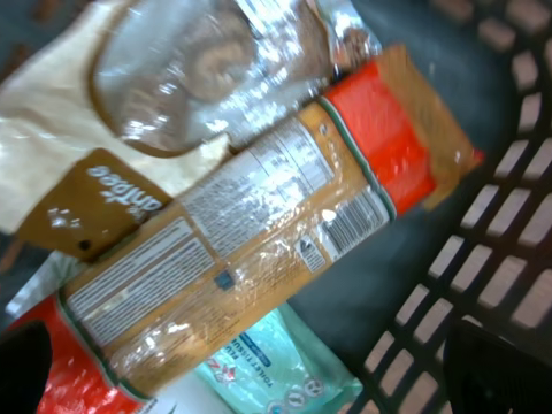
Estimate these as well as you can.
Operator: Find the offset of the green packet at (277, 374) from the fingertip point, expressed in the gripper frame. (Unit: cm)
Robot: 2.4 cm right, 13.4 cm down, 10.1 cm forward.
